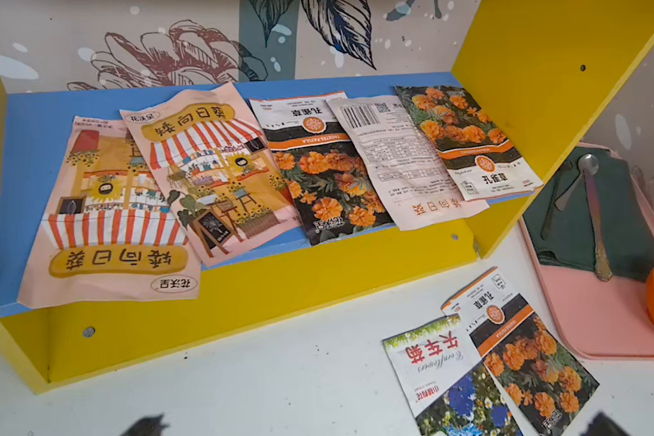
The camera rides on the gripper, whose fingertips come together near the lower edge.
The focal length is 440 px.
The blue board at [42, 115] is on the left or the right of the end effector?
Left

how far forward must the claw go to be level with the blue board at [42, 115]
No need to be exact. Say it as you would aloud.
Thirty centimetres

